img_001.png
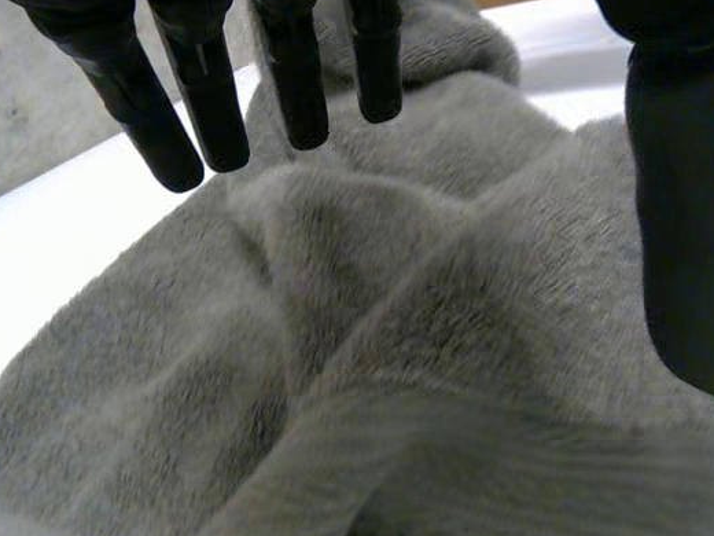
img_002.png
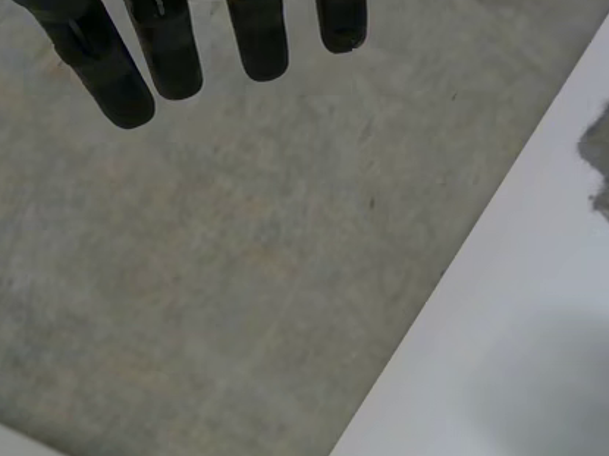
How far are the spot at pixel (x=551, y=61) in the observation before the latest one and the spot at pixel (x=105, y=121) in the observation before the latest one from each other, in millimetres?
605 millimeters
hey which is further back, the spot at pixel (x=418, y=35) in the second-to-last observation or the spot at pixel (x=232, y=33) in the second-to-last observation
the spot at pixel (x=232, y=33) in the second-to-last observation
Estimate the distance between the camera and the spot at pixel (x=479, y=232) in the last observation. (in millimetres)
547 millimeters
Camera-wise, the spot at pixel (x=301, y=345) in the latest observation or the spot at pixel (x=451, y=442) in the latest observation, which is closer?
the spot at pixel (x=451, y=442) in the latest observation
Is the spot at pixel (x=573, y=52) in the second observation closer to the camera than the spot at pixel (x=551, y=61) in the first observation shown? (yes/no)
no
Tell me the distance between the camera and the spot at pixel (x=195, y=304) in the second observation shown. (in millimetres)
559 millimeters
